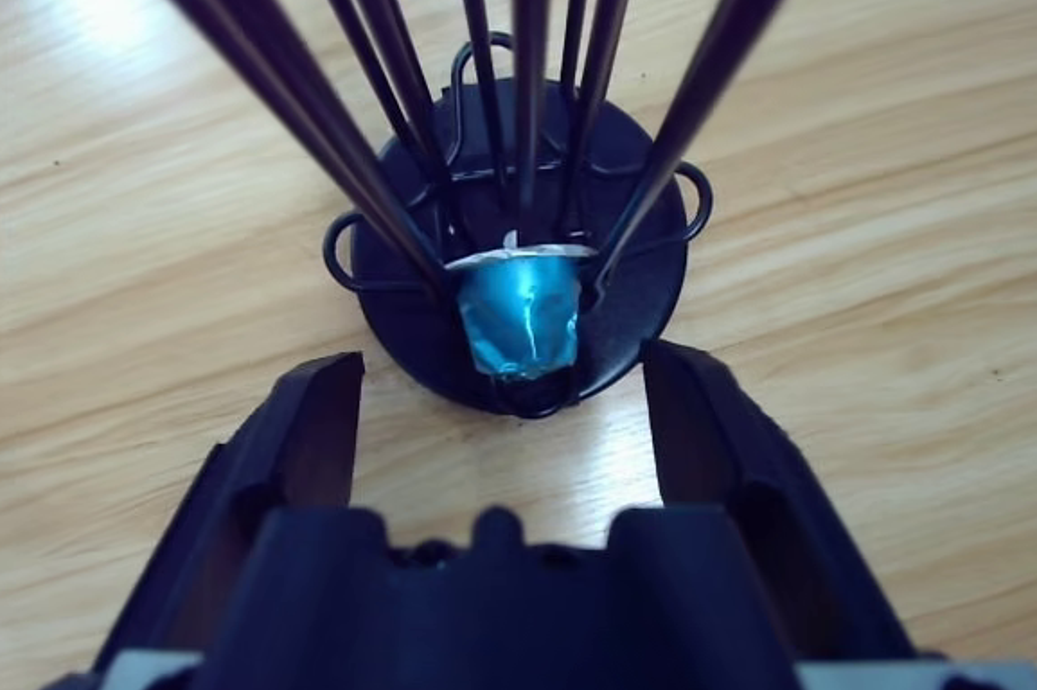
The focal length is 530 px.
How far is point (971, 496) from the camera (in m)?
0.173
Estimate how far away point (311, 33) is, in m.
0.189
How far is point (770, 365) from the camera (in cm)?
17.7
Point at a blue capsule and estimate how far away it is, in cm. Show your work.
Position in the image: (520, 315)
Edges: (501, 379), (521, 246)
Apparent size = sqrt((521 - 501)^2 + (379 - 246)^2) = 134 px
Real size: about 3.0 cm
Distance = focal length * real size / apparent size = 530 * 3.0 / 134 = 11.9 cm
